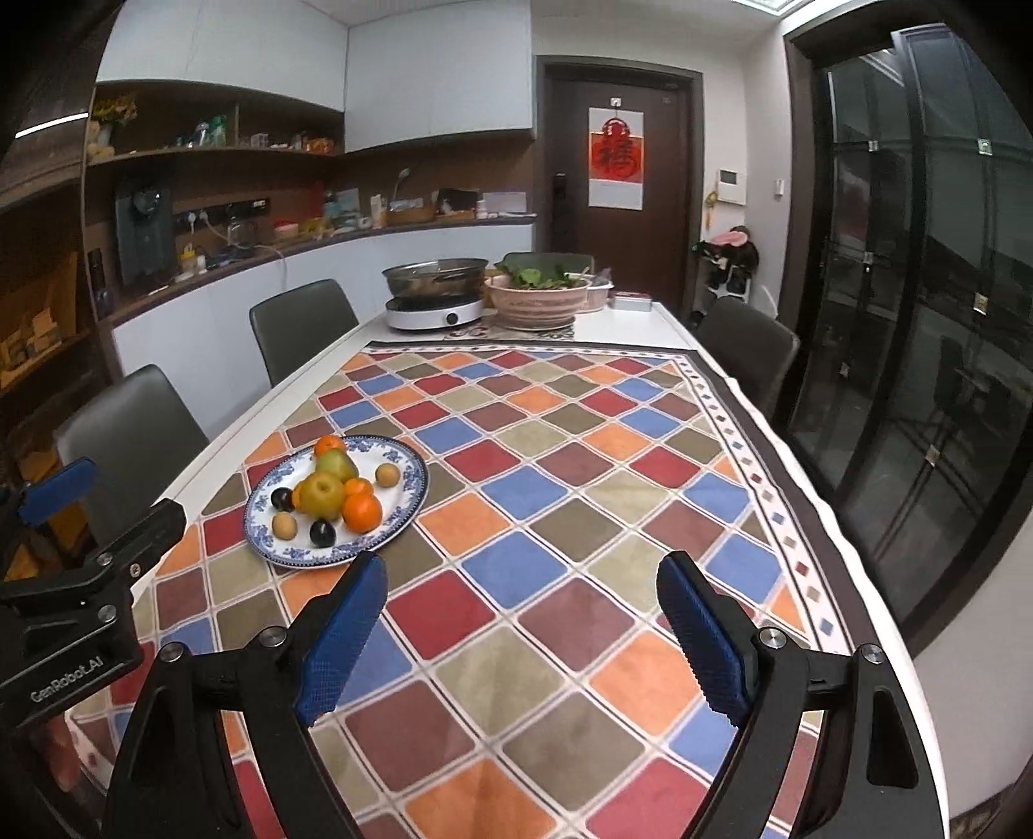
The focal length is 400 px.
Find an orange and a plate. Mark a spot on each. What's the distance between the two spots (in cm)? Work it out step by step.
Orange: pixel (360, 511), depth ~ 34.5 cm
Plate: pixel (371, 450), depth ~ 46.8 cm
Gap in the image plane ~ 6.6 cm
Depth gap = 46.8 - 34.5 = 12.3 cm
Distance = sqrt(gap in the image plane**2 + depth gap**2) = sqrt(6.6**2 + 12.3**2) = 14.0 cm
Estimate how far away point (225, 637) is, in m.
0.243
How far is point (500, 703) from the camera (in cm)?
22.8
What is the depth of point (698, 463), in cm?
45.7
